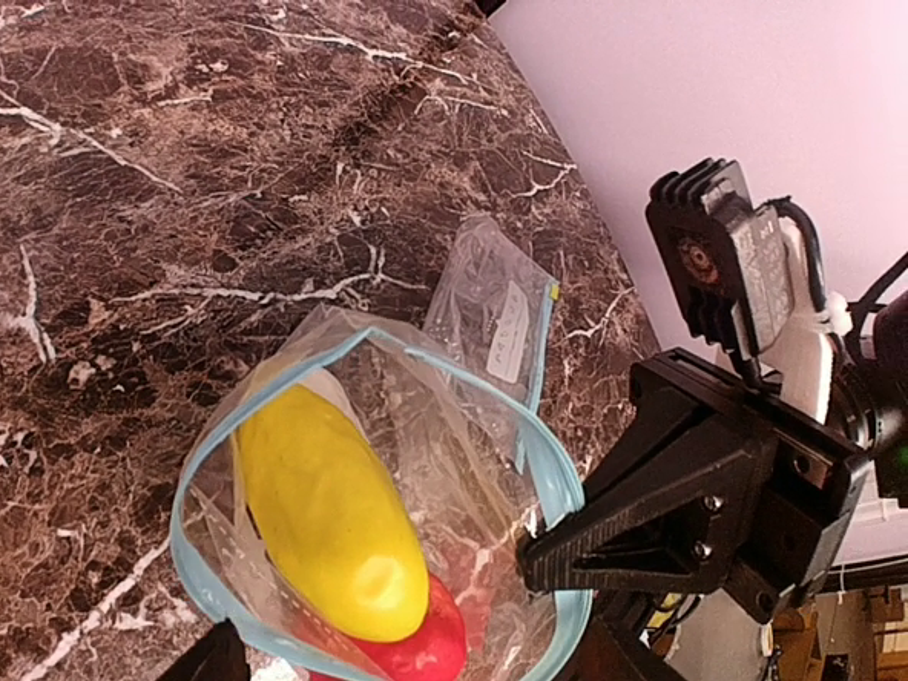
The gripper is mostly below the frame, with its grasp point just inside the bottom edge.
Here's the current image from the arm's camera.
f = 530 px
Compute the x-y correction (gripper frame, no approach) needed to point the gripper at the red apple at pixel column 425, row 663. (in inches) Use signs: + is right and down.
(0.2, 3.7)

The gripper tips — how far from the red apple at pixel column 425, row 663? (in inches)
4.4

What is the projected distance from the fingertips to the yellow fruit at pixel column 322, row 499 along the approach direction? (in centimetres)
7.2

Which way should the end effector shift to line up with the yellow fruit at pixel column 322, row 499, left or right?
left

